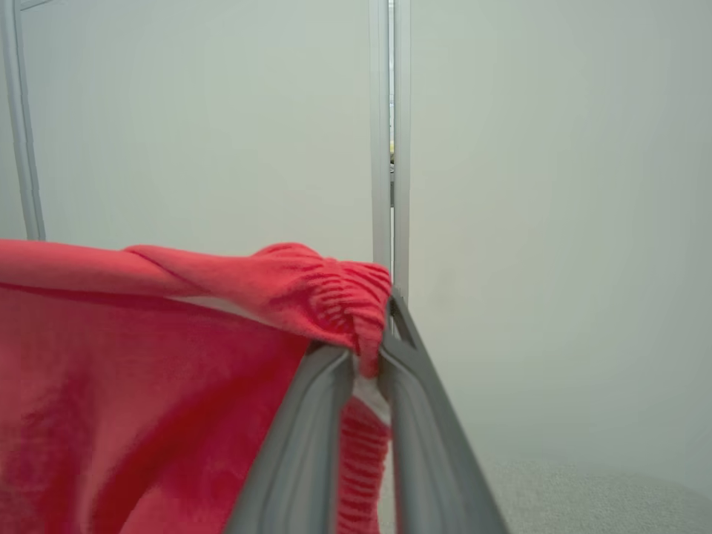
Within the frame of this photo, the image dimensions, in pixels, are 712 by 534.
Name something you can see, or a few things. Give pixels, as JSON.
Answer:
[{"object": "bunched waistband", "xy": [330, 290]}]

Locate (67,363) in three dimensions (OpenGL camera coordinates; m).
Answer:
(-0.122, -0.041, -0.151)

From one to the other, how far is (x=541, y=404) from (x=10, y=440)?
470 mm

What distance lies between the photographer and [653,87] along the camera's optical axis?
0.336 m

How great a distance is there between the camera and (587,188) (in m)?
0.370

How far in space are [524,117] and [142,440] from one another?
40.9 cm

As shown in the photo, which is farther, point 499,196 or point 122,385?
point 499,196

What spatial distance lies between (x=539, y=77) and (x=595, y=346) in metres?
0.291

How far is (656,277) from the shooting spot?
1.210 feet

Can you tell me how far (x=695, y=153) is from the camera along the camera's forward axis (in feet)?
1.103

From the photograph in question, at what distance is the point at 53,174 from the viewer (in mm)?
641

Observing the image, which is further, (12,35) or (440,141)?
(12,35)

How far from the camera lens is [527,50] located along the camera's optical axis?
359 millimetres

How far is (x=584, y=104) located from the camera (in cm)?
35.6

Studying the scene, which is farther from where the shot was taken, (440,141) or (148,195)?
(148,195)

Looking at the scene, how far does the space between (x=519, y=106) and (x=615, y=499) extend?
0.404 metres

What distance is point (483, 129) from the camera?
1.256 ft

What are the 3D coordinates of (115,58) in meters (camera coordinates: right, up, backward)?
(-0.328, 0.286, -0.484)
